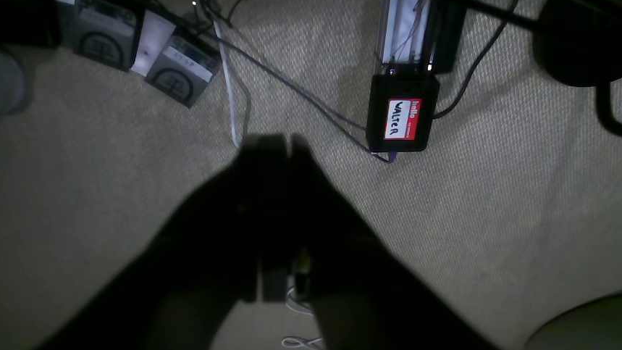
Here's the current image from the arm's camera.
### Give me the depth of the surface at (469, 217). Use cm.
roughly 80.3 cm

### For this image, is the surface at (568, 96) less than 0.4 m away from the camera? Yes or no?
no

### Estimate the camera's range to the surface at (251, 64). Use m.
roughly 0.626 m

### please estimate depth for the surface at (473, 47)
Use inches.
roughly 24.7 in

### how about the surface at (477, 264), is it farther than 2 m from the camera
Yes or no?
no

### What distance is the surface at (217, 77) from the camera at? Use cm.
roughly 61.4 cm

